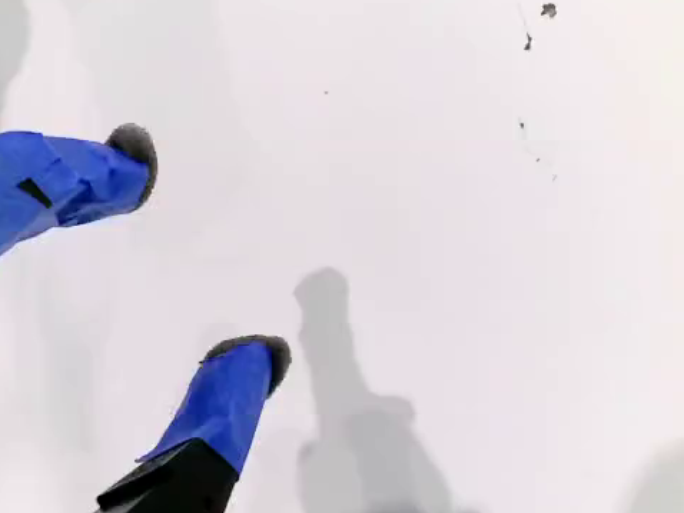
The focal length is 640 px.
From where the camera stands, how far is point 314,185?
0.222 meters

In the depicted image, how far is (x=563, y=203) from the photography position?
0.181 m

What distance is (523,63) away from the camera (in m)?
0.190

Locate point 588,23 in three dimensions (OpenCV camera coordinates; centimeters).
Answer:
(6.7, -6.3, 18.1)

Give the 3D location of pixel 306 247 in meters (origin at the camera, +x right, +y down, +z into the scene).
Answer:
(-0.012, -0.003, 0.221)

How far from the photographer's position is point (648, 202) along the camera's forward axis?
0.557ft

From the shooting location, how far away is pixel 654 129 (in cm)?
17.1

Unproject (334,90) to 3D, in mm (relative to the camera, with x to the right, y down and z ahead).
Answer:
(-3, -56, 220)

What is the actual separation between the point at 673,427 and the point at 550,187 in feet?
0.226

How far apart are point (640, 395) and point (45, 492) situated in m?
0.244

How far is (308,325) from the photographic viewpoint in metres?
0.220

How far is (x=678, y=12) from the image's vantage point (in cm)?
17.0

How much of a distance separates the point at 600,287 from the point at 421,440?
6.9cm

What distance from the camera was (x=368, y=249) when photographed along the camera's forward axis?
0.691 feet

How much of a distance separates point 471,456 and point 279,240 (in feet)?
0.313

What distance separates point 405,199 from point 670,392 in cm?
9.0

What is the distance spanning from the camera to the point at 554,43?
0.609 ft

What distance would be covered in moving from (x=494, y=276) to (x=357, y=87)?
0.078 metres
